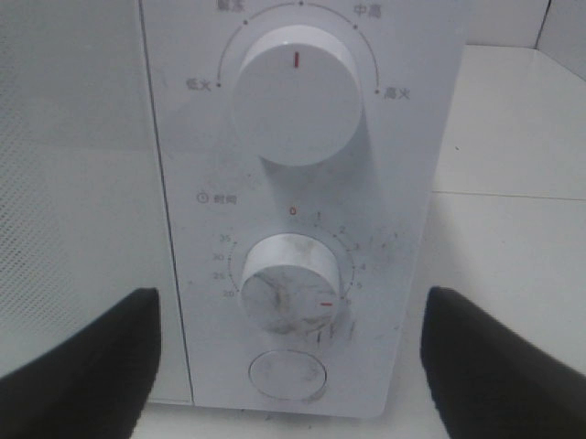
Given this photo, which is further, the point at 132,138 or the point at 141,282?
the point at 141,282

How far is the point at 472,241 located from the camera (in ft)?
1.264

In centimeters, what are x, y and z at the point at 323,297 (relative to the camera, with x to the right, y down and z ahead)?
(1.1, 3.4, 16.3)

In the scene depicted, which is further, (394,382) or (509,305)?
(509,305)

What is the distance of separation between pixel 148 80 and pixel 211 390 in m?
0.152

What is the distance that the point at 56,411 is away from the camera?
6.8 centimetres

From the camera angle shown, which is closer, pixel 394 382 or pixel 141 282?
pixel 141 282

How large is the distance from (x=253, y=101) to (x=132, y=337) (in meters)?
0.068

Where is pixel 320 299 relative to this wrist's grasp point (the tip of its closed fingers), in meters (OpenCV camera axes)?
(0.009, 0.004, 0.043)

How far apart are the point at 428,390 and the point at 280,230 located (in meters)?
0.157

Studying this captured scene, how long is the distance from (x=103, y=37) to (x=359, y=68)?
3.05 inches

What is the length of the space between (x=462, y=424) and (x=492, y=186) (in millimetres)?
406

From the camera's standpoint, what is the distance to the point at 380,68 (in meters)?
0.137

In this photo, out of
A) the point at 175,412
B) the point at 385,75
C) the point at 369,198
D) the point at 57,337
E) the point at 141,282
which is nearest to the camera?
the point at 385,75

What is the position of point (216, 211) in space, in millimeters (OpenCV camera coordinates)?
(-28, 4, 167)

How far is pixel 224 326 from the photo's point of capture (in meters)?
0.199

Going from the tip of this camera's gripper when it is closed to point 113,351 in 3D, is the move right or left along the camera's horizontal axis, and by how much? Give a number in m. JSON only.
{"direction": "left", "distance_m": 0.035}

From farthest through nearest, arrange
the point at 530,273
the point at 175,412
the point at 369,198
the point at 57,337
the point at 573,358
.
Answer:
the point at 530,273 → the point at 573,358 → the point at 175,412 → the point at 57,337 → the point at 369,198

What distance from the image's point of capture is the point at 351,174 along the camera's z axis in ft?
0.510

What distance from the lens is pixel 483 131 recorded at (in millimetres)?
579

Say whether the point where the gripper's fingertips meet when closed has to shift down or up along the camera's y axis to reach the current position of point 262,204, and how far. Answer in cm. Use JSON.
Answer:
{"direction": "up", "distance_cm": 3.0}

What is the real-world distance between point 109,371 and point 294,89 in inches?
3.20

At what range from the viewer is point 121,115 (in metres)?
0.151

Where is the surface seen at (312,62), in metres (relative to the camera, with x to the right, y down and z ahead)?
(0.005, -0.037, 0.121)

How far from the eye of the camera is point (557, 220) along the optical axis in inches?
16.39

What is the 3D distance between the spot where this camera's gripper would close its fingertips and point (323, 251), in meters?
0.051

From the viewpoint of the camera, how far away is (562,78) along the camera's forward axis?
0.786 meters
